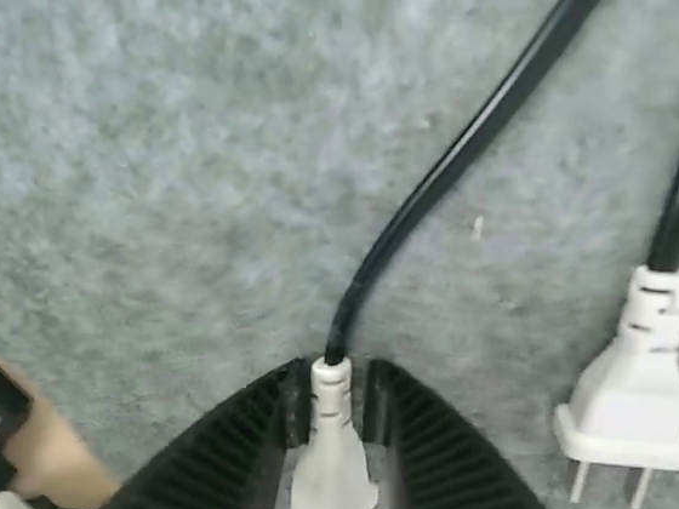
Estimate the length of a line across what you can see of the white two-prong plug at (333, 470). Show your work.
Physical span ≈ 1.8 cm
Endpoints: (296, 463), (370, 478)
Span in pixels = √((370 - 296)² + (478 - 463)²) = 76 px
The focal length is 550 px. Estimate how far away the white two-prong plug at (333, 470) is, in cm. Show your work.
Distance from the camera = focal length × physical span / span in pixels = 550 × 1.8 / 76 = 13.0 cm
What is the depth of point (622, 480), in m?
0.136
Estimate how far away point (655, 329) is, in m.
0.104
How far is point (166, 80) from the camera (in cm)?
10.3
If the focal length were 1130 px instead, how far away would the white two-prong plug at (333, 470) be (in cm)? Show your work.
Distance from the camera = focal length × physical span / span in pixels = 1130 × 1.8 / 76 = 26.8 cm
